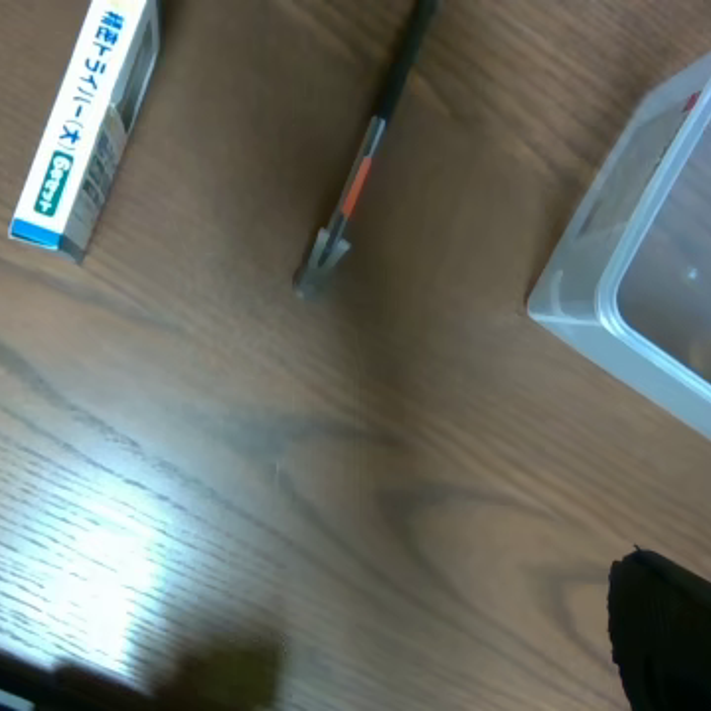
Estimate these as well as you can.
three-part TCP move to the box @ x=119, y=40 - Left 0.076 m / up 0.074 m / forward 0.234 m.
